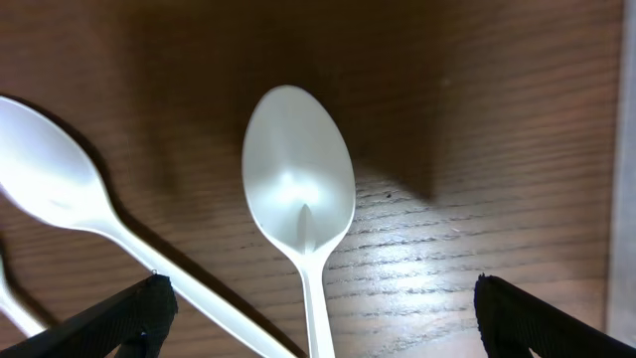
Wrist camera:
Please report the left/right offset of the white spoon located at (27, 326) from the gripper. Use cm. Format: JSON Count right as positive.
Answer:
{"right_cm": -13.0}
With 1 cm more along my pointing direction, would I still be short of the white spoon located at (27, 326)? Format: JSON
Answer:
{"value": true}
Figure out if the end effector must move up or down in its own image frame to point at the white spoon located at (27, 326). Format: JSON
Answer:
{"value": "down"}
